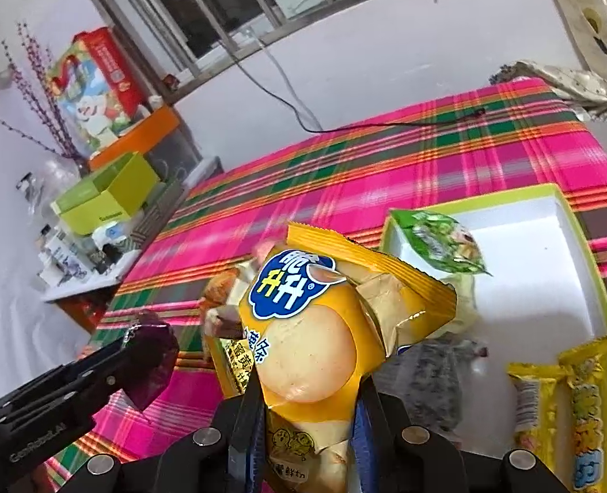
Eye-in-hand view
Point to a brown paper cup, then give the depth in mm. I can't answer that: there isn't a brown paper cup in the photo.
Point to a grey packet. (430, 379)
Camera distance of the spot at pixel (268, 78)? 816 mm.
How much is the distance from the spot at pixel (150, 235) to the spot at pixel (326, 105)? 523 mm.
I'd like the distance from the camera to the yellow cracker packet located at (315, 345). 99 mm.
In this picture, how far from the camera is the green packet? 236 mm.
